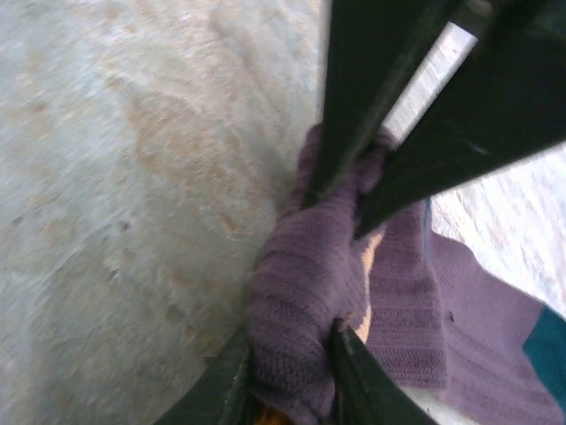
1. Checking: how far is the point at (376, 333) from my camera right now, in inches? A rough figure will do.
5
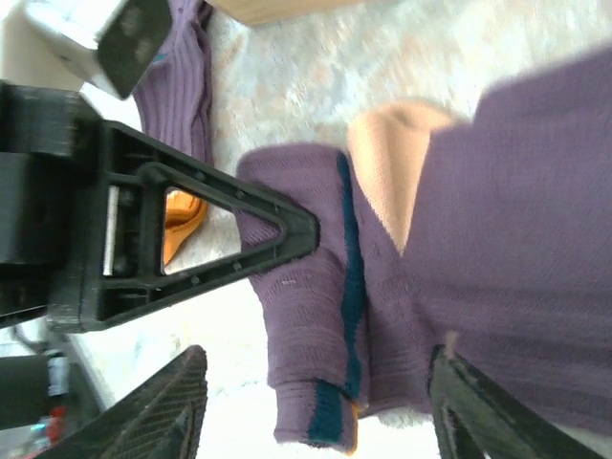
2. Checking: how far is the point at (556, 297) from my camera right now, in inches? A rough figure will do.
4
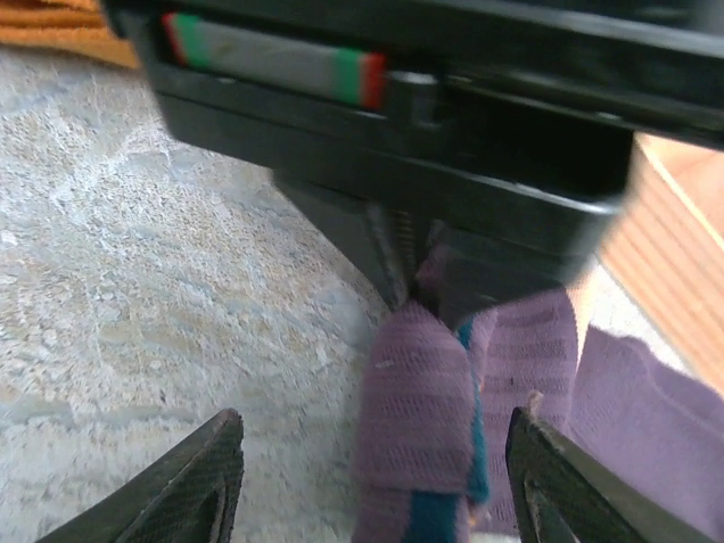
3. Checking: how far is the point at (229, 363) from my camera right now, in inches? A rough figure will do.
5
